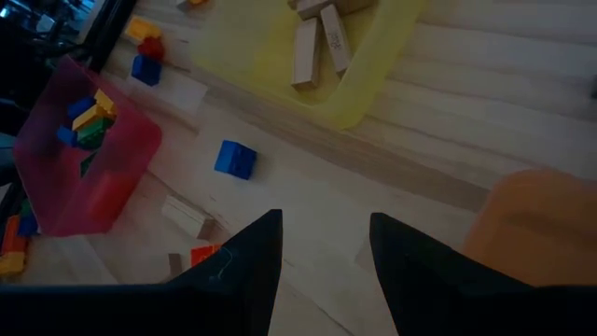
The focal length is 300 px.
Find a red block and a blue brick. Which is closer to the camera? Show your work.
Red block: at (150, 48), depth ~ 45.0 cm
Blue brick: at (237, 157), depth ~ 29.6 cm
Comparison: 29.6 < 45.0
Answer: blue brick
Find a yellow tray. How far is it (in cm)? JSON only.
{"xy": [243, 43], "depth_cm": 34.9}
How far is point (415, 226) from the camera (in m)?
0.227
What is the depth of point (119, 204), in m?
0.407
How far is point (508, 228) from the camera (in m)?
0.199
